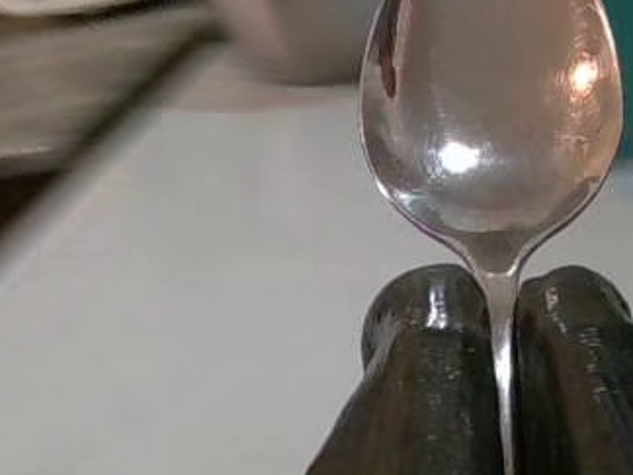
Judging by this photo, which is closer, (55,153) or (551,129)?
(551,129)

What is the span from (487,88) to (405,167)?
0.057 ft

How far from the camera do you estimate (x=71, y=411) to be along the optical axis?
0.892 feet

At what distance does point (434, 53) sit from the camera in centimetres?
12.3

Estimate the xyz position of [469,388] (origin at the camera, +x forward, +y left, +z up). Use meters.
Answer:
(0.070, -0.014, -0.013)

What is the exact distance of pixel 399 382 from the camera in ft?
0.233

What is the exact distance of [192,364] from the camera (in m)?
0.281

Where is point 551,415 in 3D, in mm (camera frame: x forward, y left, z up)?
(69, -21, -16)

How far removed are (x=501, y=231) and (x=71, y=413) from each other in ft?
0.650

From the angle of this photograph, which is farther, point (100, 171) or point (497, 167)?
point (100, 171)

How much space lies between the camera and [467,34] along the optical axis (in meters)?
0.123

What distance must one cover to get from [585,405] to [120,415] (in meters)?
0.221

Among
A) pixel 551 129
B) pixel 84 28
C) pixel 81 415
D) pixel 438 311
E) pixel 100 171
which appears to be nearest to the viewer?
pixel 438 311

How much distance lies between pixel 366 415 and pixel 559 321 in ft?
0.075

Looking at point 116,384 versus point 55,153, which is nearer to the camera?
point 116,384

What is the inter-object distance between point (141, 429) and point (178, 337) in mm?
50

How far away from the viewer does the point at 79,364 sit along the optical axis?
0.979 feet

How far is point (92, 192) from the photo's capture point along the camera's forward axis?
0.470 metres

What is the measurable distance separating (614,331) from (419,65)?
0.062 m

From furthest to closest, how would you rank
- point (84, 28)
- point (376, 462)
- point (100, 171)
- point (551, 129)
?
1. point (84, 28)
2. point (100, 171)
3. point (551, 129)
4. point (376, 462)

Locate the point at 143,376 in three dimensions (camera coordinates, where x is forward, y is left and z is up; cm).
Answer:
(28.2, 5.9, -4.8)

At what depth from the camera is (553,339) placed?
76mm

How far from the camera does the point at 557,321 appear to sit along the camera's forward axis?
78mm
